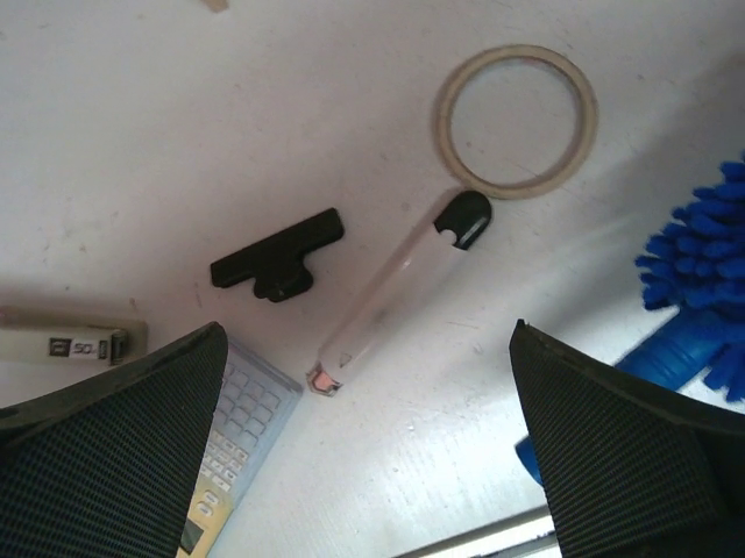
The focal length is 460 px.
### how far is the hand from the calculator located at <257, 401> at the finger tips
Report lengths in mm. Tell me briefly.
Approximately 183 mm.

